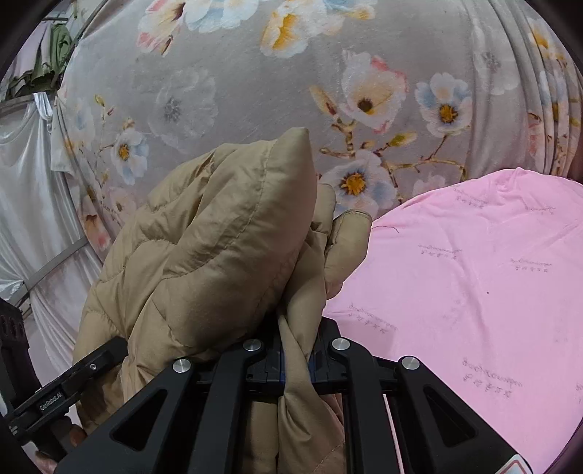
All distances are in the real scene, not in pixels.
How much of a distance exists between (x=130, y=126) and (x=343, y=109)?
1.840 feet

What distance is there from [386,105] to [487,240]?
365mm

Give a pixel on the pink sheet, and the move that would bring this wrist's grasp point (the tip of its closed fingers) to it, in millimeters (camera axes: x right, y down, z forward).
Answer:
(474, 292), offset (297, 41, 148)

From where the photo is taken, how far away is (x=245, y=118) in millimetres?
439

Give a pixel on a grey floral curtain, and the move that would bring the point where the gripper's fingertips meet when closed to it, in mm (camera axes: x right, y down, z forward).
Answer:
(255, 91), offset (-82, -368, 272)

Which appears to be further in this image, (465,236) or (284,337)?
(465,236)

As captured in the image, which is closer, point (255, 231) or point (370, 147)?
point (255, 231)

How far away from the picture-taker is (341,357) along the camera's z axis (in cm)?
7.5

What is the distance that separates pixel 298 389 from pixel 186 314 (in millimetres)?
49

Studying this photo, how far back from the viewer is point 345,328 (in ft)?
1.227

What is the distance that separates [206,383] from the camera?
0.215ft

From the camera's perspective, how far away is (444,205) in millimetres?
475

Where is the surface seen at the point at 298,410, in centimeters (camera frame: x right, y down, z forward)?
(0.2, 6.0, 6.6)

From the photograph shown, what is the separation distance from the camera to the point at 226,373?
6.6 cm

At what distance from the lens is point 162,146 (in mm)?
478

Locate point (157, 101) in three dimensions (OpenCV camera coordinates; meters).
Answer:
(-0.342, -0.360, 0.405)

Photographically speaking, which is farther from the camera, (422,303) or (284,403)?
(422,303)

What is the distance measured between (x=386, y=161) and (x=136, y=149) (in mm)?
668

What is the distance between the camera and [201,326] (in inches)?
2.96
